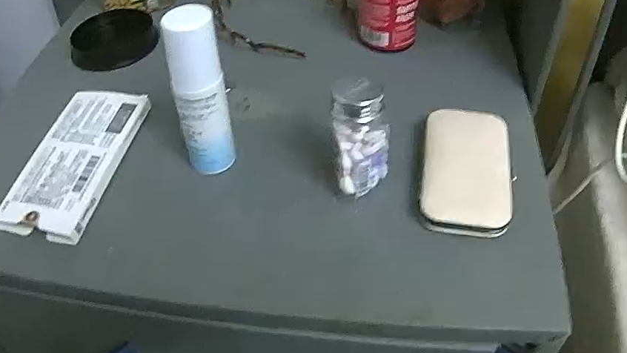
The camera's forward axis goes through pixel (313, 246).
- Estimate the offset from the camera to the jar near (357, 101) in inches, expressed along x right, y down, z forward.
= 1.1, -3.0, 12.8
